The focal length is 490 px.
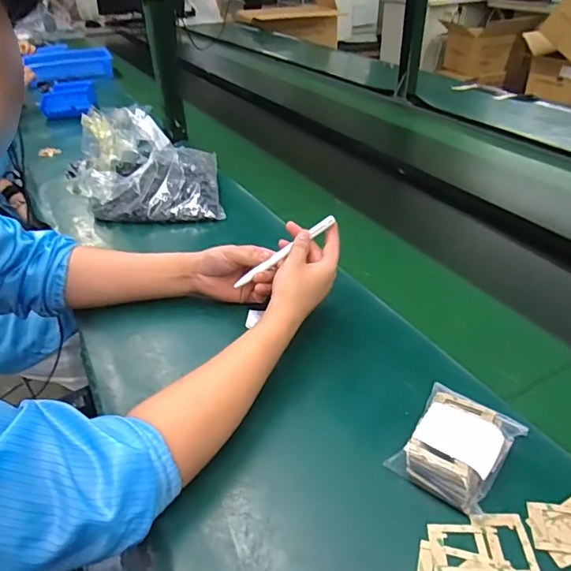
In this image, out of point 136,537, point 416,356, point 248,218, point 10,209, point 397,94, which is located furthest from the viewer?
point 397,94

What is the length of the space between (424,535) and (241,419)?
0.18 meters

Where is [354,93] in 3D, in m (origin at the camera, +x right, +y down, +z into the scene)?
(0.225, -0.625, 1.589)

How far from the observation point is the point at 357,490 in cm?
42.8

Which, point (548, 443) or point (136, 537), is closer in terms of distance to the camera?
point (136, 537)

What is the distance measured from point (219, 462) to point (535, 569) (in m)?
0.26

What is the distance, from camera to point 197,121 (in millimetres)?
1112

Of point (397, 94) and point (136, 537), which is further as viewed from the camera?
point (397, 94)

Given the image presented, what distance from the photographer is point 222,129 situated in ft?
3.76

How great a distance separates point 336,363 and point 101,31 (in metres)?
2.56

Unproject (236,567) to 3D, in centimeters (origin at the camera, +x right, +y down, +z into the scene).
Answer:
(-3.8, 22.1, 38.2)

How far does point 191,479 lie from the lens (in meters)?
0.42

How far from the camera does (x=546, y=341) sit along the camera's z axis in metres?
0.56

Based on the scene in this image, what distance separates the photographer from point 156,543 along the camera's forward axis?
0.40 m

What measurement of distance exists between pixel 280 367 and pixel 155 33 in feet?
2.52

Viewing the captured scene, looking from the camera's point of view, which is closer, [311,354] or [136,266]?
[311,354]

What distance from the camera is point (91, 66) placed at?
62.67 inches

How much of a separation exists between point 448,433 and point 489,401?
0.09m

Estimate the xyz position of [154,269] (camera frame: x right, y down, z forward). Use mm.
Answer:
(-164, -20, 615)

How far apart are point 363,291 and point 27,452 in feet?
1.30

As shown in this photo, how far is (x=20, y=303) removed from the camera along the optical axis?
61.8 cm

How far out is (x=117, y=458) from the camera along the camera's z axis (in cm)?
36.4

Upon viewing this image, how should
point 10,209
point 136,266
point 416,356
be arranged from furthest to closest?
point 10,209 → point 136,266 → point 416,356
